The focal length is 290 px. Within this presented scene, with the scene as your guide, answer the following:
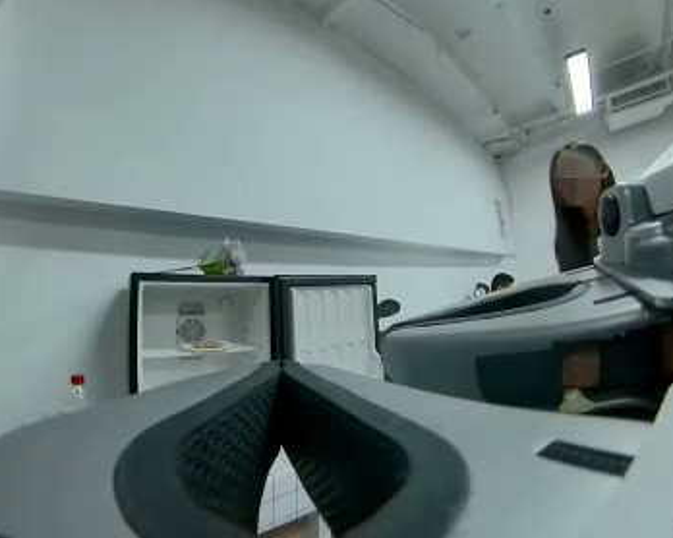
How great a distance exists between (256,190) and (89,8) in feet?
3.442

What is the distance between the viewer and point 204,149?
974 mm

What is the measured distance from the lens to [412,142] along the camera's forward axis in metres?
2.311

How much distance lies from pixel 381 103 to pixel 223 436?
7.848 feet

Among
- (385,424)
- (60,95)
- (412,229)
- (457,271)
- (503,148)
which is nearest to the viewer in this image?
(385,424)

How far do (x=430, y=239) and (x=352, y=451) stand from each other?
2318 millimetres

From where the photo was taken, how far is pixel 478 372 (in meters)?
0.101

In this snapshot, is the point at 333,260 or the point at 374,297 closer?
the point at 374,297

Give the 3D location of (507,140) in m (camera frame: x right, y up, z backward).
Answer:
(2.642, 1.817, -3.971)

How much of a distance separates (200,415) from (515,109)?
4679 millimetres

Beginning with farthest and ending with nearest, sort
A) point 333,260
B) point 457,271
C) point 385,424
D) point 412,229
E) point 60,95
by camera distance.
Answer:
point 457,271 → point 412,229 → point 333,260 → point 60,95 → point 385,424

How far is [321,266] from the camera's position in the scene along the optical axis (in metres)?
1.575

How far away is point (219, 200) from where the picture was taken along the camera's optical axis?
1.010m

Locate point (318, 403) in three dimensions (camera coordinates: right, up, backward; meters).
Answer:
(-0.005, -0.043, -0.091)

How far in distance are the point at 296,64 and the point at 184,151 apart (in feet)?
3.170

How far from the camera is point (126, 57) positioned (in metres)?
0.730

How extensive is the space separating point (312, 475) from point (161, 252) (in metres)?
1.084

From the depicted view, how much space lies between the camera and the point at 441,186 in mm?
2598

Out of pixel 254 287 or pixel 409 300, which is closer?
pixel 254 287

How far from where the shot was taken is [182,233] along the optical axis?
1029 millimetres

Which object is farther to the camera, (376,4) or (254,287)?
(376,4)

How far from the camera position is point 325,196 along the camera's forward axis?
1.449 metres

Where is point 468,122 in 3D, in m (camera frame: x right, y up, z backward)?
(1.781, 1.811, -3.448)
